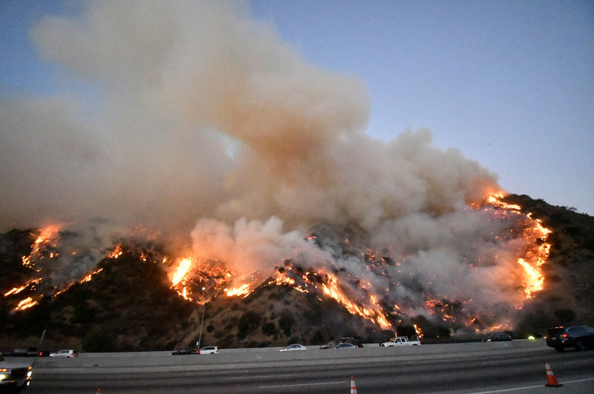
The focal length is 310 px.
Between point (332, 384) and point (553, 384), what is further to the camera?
point (332, 384)

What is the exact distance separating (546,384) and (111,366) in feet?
99.4

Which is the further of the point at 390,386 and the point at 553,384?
the point at 390,386

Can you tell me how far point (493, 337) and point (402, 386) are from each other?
42844 mm

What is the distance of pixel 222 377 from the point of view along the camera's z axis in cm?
1838

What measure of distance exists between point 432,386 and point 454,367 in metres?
7.91

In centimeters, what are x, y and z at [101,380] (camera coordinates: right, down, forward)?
(-1162, 1090, 1856)

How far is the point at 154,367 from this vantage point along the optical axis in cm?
2583

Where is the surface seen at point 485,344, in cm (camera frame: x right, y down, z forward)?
(1897, 1483, 3136)

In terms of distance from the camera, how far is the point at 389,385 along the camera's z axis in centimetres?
1291

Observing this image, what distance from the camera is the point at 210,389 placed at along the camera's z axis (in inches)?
543

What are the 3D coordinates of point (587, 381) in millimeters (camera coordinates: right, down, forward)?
(10221, 6501, 10984)

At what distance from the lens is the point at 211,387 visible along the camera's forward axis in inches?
567

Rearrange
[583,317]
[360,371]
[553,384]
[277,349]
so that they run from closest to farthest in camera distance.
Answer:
[553,384], [360,371], [277,349], [583,317]

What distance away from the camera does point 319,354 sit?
2792 cm

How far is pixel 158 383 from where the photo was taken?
1653cm

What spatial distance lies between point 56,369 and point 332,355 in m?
22.9

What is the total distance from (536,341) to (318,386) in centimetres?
3183

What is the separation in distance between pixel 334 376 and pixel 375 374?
2230 millimetres

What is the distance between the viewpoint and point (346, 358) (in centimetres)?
2775

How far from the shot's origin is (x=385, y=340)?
249 feet

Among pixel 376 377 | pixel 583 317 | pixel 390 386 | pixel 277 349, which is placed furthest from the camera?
pixel 583 317
